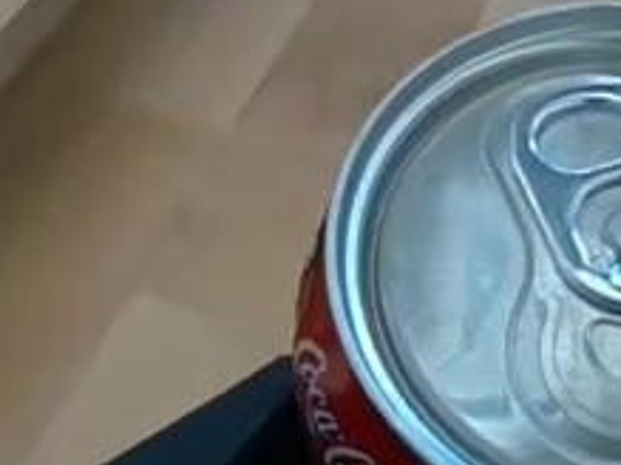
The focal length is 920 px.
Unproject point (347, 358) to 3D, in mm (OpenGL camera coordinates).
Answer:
(3, -11, -80)

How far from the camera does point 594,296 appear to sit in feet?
0.26

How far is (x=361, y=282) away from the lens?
0.273 feet

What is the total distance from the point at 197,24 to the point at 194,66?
0.02m

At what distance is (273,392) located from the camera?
96 millimetres

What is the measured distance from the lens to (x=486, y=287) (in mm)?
81

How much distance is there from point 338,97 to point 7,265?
0.298 ft

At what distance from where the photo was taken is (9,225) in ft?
0.77

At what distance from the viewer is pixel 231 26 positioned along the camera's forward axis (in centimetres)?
26.8

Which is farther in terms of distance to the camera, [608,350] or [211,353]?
[211,353]

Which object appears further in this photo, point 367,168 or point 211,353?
point 211,353

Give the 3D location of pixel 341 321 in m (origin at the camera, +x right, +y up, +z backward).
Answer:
(0.003, -0.008, -0.082)

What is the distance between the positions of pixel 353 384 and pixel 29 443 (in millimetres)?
142

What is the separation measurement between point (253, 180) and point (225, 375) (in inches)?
2.09

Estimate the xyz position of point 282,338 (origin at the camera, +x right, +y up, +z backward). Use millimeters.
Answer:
(-6, -24, -212)

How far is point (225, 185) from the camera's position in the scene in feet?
0.78

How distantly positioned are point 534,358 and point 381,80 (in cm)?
18.2

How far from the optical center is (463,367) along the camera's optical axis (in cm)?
7.8

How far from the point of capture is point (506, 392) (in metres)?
0.08

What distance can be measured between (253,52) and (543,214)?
0.620ft
